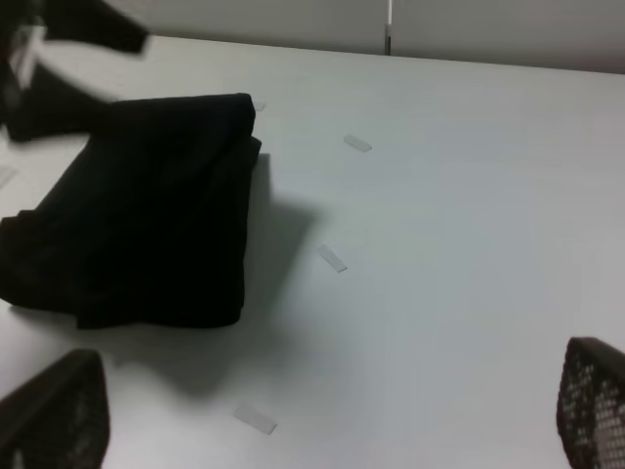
Input: Is the shirt at 147,204 nearer to the point the photo was taken from than the surface at 398,444?
Output: No
Input: Along the viewing direction, how far away is the surface at 500,382? Tell me briefly.
Output: 41.4 centimeters, roughly.
Input: depth of the surface at 98,245
Tell me briefly.
Output: Close to 44.8 centimeters.
Input: Camera distance of the surface at 561,40? Tell me briefly.
Output: It's about 64.5 centimeters away.
Input: Which of the surface at 317,359 or the surface at 580,128 is the shorter distance from the camera? Tell me briefly.
Output: The nearer one is the surface at 317,359.
Input: Can you tell how far the surface at 520,403 is from the camera? Tell me briefly.
Output: I'd estimate 40.4 centimeters.
Input: From the shirt at 147,204, how far is the surface at 561,40? Tell me briefly.
Output: Somewhere around 47.2 centimeters.
